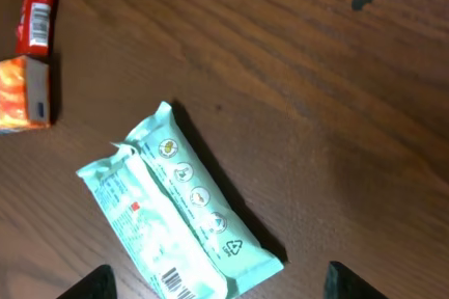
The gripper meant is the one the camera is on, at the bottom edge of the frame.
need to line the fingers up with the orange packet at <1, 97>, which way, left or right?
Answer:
Left.
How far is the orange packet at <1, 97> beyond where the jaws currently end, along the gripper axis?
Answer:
6.9 in.
